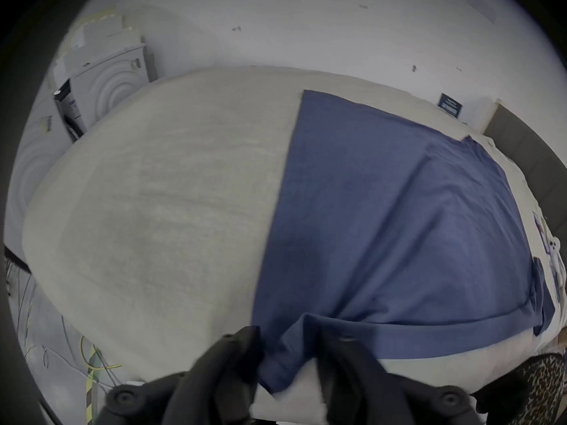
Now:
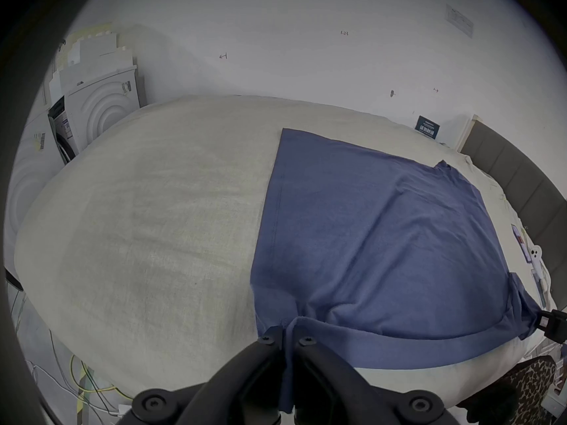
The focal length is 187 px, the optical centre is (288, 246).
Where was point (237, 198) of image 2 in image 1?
[257, 150]
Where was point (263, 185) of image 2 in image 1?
[284, 138]
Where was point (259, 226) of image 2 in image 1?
[281, 175]
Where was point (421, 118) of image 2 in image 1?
[443, 96]
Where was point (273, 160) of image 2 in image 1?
[294, 116]
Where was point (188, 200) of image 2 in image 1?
[202, 153]
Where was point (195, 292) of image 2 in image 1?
[205, 245]
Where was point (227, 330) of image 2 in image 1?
[242, 289]
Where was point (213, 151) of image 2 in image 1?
[230, 110]
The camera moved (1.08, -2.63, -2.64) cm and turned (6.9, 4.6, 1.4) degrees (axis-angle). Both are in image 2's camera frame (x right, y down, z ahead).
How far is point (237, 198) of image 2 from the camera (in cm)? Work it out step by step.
Same point in image 1: (257, 150)
Lens distortion: too large to triangulate
Estimated depth ≈ 24.1 cm
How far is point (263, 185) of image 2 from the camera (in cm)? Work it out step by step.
Same point in image 1: (284, 138)
Lens distortion: too large to triangulate
Estimated depth ≈ 26.4 cm
